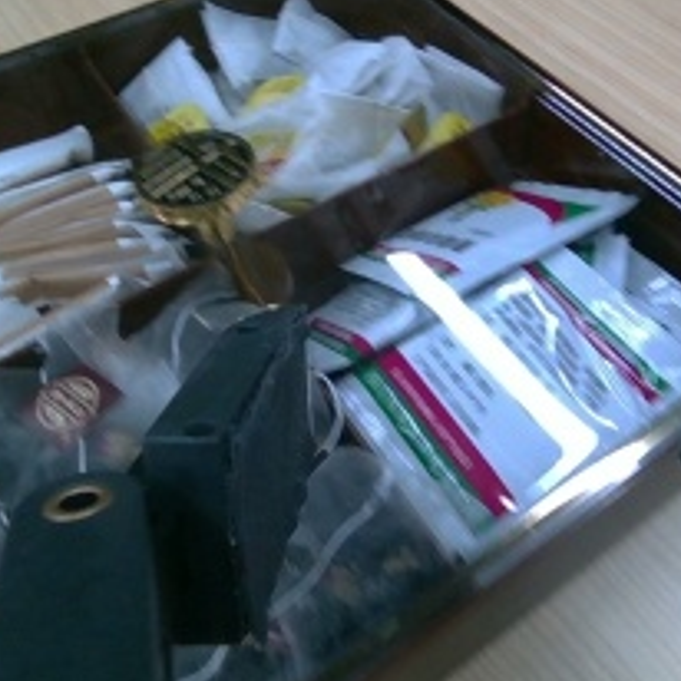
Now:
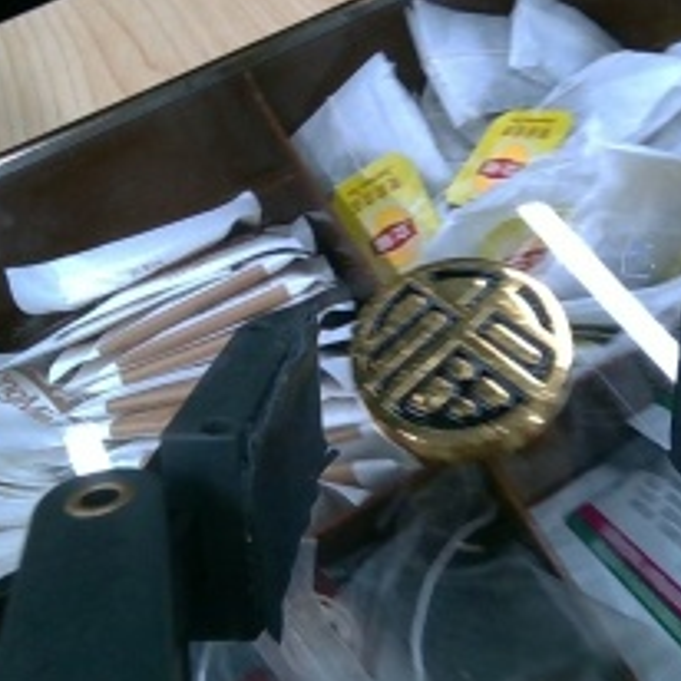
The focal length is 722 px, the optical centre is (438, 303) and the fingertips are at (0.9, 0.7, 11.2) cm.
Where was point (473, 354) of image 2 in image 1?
[205, 173]
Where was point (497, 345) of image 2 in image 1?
[220, 168]
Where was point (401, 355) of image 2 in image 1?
[165, 174]
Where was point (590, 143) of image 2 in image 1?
[312, 91]
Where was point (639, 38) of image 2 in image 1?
[365, 34]
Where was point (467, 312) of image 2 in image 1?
[206, 155]
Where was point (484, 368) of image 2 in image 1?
[212, 178]
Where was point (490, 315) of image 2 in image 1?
[219, 156]
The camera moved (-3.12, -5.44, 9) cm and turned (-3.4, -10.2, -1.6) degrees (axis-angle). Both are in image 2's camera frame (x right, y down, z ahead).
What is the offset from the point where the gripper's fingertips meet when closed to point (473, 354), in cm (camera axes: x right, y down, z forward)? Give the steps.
In image 1: (205, 173)
Lens distortion: small
With the camera's turn undone = (205, 173) rotated by (3.4, 10.2, 1.6) degrees = (343, 130)
Parallax in y = 130 - 354 = -224 px
Pixels from centre = 130 - 303 = -173 px
Depth = (focal length * move down - pixels from centre * move ahead) / parallax = (722 * (-5.44) - (-173) * 9) / (-224) = (-3927.68 - (-1557)) / (-224) = -2370.68 / (-224) = 10.6 cm
Right of the camera = (x - centre x) * depth / focal length = (473 - 438) * 10.6 / 722 = 0.5 cm
Down from the camera = (y - centre y) * depth / focal length = (354 - 303) * 10.6 / 722 = 0.7 cm
From the fingertips = (right, down, depth) - fingertips = (0.5, 0.7, 10.6) - (0.9, 0.7, 11.2) = (-0.4, 0.0, -0.6) cm
Is that point where the fingertips would close? yes
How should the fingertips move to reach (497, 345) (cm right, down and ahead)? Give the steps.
In image 1: (220, 168)
Lens distortion: small
With the camera's turn undone = (220, 168) rotated by (3.4, 10.2, 1.6) degrees = (357, 125)
Parallax in y = 125 - 345 = -220 px
Pixels from centre = 125 - 303 = -178 px
Depth = (focal length * move down - pixels from centre * move ahead) / parallax = (722 * (-5.44) - (-178) * 9) / (-220) = (-3927.68 - (-1602)) / (-220) = -2325.68 / (-220) = 10.6 cm
Right of the camera = (x - centre x) * depth / focal length = (497 - 438) * 10.6 / 722 = 0.9 cm
Down from the camera = (y - centre y) * depth / focal length = (345 - 303) * 10.6 / 722 = 0.6 cm
From the fingertips = (right, down, depth) - fingertips = (0.9, 0.6, 10.6) - (0.9, 0.7, 11.2) = (0.0, -0.1, -0.6) cm
Is that point where the fingertips would close? yes
